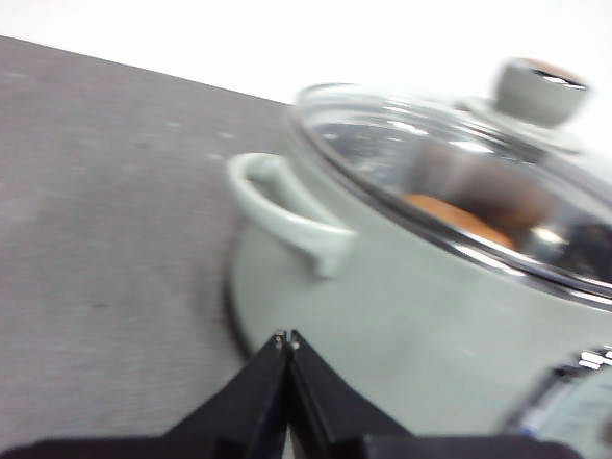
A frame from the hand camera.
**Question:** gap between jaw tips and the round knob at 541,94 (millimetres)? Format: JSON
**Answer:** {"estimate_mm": 193}

